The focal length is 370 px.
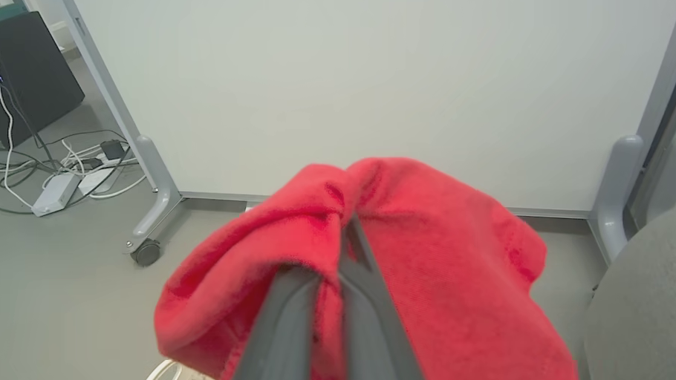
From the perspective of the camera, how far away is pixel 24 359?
0.676 m

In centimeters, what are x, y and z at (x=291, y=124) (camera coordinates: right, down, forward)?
(-9.2, -12.9, 71.1)

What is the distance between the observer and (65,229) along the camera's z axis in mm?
998

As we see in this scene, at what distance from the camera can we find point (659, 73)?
0.505 meters

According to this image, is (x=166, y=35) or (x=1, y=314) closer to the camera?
(x=166, y=35)

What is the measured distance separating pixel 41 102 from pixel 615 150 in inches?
84.23

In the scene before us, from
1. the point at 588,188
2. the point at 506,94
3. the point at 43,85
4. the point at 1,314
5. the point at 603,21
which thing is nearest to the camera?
the point at 603,21

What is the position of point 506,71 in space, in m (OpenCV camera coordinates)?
(0.255, -0.180, 0.555)

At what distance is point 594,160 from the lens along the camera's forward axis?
61.1cm

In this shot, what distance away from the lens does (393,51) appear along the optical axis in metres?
0.577

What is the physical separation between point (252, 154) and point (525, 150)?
530mm

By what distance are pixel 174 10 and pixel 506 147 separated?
2.035 feet

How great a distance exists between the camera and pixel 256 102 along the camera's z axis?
0.699 metres

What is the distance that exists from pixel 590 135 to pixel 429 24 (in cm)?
31.8

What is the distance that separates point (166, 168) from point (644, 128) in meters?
0.954

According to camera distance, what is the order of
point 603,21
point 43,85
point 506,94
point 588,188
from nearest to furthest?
point 603,21 < point 506,94 < point 588,188 < point 43,85

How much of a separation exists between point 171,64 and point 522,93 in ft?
2.056

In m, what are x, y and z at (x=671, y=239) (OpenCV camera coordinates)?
(0.309, 0.046, 0.328)

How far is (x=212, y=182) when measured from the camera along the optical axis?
2.858 ft

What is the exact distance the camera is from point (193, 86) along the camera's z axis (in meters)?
0.710

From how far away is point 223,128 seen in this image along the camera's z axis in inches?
29.80

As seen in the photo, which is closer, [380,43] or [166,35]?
[380,43]

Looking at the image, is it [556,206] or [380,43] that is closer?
[380,43]
